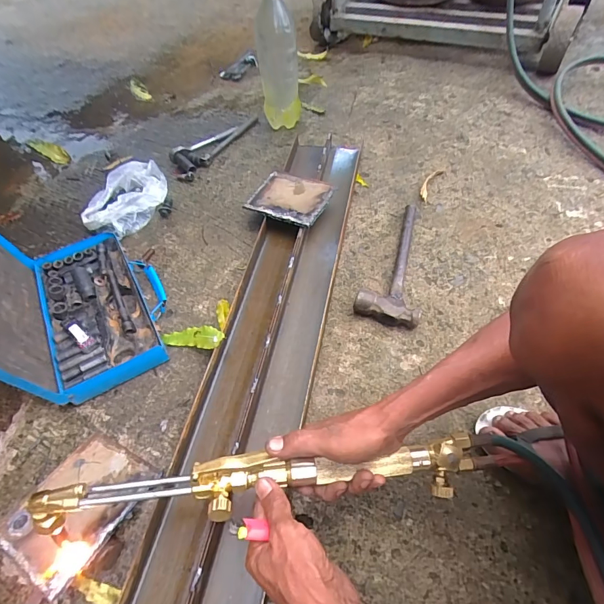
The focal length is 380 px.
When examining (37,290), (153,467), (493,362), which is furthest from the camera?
(37,290)

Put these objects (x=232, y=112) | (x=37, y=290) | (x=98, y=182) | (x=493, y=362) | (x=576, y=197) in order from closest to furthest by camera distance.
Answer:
(x=493, y=362), (x=37, y=290), (x=576, y=197), (x=98, y=182), (x=232, y=112)

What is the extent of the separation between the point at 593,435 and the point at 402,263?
0.418m

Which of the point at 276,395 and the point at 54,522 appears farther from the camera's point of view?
the point at 276,395

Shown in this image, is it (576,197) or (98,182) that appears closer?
(576,197)

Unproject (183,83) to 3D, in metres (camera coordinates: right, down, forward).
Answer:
(-0.336, -0.620, 1.075)

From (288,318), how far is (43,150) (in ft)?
2.606

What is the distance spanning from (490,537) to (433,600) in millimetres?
101

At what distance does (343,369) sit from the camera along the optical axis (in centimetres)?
57.1

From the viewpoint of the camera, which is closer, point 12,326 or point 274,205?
point 12,326

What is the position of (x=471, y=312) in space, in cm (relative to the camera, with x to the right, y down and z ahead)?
(27.7, 1.7, 62.1)

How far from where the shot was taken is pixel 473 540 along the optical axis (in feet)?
1.526

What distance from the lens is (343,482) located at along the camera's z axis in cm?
38.9

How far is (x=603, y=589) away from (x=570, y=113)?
0.911 metres

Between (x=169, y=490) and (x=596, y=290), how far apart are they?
389 mm

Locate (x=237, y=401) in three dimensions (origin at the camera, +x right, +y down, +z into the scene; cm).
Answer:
(-9.1, 14.2, 54.2)

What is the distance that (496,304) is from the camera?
0.630 m

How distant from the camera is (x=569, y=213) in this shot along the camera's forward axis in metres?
0.715

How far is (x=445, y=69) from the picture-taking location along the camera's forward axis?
99.1 centimetres

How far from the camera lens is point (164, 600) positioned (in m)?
0.414

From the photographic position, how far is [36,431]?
1.761ft

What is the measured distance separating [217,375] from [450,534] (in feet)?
1.200

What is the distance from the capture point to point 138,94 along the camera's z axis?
106.5 centimetres
